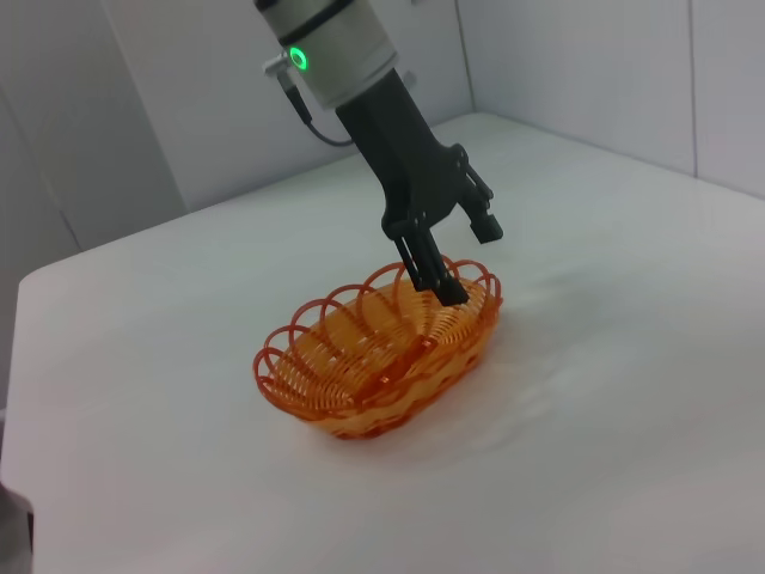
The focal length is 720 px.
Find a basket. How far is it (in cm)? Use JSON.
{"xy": [380, 353], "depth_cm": 50.3}
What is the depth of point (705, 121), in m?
0.60
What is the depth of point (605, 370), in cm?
43.6
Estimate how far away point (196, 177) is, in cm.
86.8
